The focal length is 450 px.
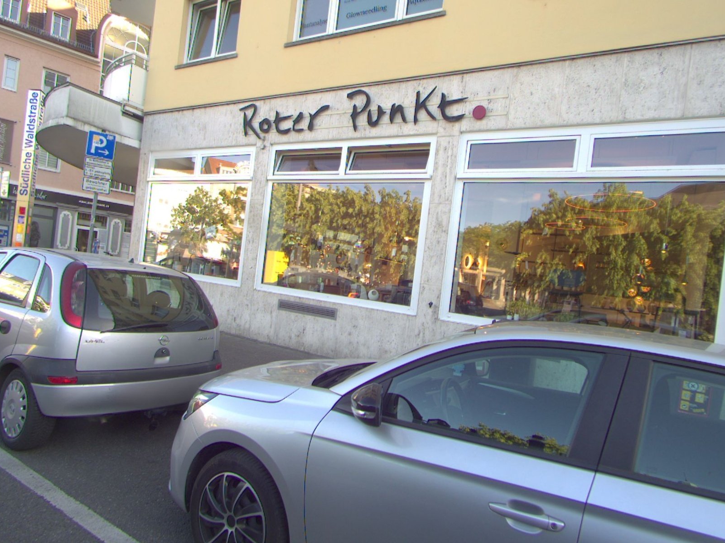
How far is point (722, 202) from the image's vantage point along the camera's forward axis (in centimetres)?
670

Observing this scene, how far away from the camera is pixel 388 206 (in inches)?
481

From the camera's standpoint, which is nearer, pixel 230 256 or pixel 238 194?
pixel 230 256

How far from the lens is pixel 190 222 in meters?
11.2

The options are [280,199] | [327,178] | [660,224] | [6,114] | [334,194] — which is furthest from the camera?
[6,114]

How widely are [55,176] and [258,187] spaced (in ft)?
69.8

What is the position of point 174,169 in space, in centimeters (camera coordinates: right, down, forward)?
(-448, -232, 1068)

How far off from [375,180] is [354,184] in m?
0.43

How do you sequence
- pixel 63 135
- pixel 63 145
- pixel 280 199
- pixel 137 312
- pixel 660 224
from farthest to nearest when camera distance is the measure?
pixel 660 224, pixel 63 145, pixel 63 135, pixel 280 199, pixel 137 312

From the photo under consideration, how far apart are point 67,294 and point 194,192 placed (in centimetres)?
849

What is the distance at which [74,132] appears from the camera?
9635mm

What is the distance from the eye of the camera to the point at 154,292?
151 inches

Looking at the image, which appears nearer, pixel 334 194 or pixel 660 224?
pixel 660 224

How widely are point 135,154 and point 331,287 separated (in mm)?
5757

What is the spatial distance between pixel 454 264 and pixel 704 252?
15.5ft

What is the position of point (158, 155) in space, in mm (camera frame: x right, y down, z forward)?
(-4526, -2477, 9967)

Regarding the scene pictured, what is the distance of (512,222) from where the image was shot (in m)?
11.3

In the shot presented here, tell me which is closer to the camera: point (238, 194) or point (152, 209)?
point (152, 209)

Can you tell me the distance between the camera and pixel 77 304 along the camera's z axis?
3283mm

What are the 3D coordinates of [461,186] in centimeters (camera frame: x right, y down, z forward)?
(141, -117, 644)

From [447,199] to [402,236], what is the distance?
6625mm

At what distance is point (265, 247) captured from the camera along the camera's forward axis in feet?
27.0

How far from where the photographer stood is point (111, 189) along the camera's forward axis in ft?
24.7
